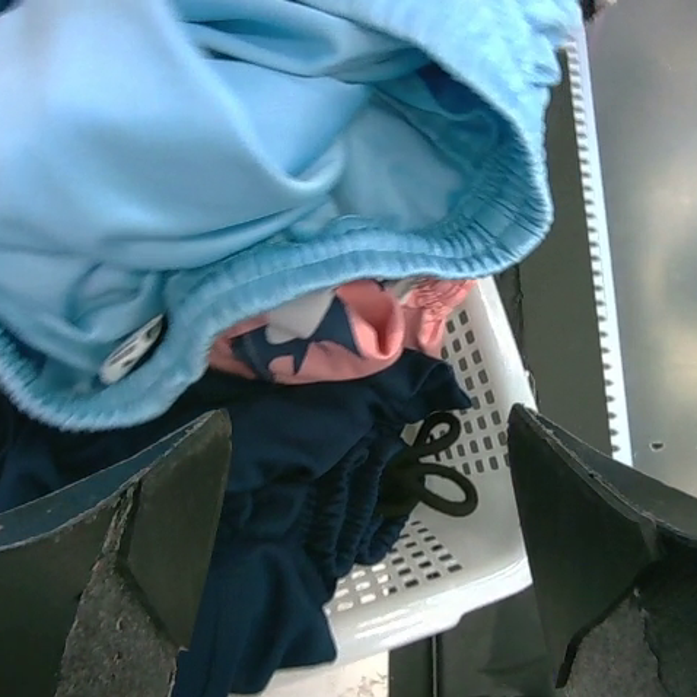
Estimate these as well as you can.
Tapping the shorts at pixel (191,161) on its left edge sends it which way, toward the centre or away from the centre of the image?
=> Toward the centre.
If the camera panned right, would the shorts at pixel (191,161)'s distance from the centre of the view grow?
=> Yes.
